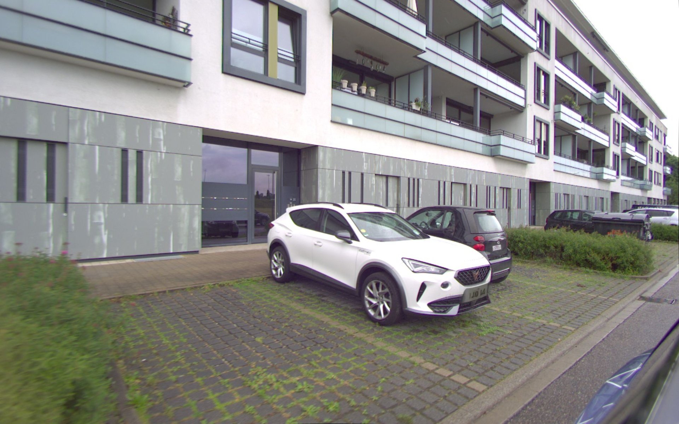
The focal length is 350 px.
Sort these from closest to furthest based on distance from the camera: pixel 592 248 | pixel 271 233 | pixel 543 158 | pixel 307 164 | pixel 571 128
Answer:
pixel 271 233, pixel 592 248, pixel 307 164, pixel 543 158, pixel 571 128

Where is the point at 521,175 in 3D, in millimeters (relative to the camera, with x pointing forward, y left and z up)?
(22309, -11848, 2011)

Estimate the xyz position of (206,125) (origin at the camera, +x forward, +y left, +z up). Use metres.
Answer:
(9.45, 3.46, 2.14)

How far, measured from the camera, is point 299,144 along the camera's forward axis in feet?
39.5

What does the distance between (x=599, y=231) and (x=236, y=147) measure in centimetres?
1200

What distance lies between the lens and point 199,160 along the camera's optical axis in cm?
1045

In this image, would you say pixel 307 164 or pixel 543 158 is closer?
pixel 307 164

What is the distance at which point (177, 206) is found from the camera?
29.4 feet

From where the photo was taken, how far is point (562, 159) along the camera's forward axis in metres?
27.4

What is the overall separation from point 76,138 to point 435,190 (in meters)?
13.4

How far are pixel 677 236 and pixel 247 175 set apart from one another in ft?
66.3

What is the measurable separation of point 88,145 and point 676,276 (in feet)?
46.4

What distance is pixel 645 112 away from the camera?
164 ft

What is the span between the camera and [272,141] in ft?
37.8

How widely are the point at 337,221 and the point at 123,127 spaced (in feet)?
17.8

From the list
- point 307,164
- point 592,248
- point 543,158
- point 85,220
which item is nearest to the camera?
point 85,220

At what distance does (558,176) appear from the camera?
87.5 ft

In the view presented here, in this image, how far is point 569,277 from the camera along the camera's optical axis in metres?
7.83

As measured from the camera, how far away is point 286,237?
21.4 feet

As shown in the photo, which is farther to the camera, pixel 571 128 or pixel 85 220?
pixel 571 128

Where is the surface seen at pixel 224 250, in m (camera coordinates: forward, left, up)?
(9.95, 3.12, -1.16)

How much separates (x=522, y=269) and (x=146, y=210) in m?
9.41

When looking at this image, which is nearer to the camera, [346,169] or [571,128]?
[346,169]
